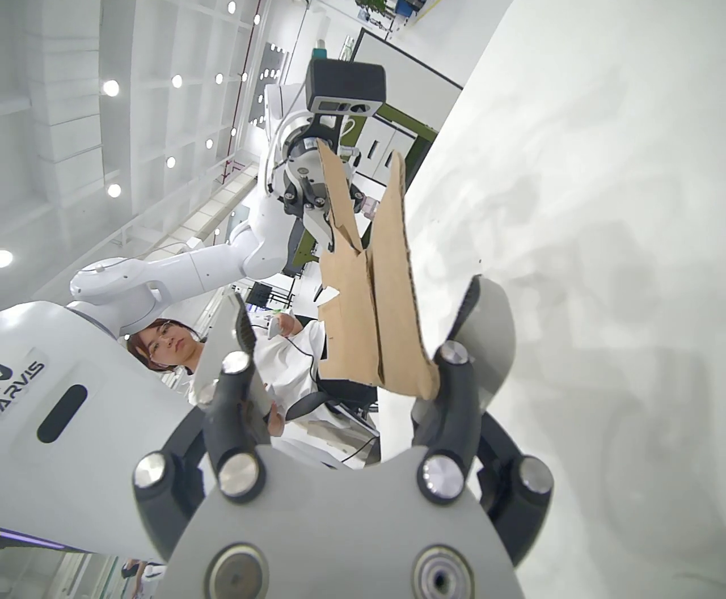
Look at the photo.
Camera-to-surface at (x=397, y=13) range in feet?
9ft

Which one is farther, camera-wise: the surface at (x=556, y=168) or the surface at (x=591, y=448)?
The surface at (x=556, y=168)

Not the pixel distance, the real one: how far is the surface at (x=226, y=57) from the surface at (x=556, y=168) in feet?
21ft

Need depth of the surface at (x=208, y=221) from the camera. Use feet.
17ft

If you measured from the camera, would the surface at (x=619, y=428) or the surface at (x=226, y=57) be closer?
The surface at (x=619, y=428)

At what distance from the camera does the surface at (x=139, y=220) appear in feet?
14ft

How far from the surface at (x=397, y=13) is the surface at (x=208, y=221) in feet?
15ft

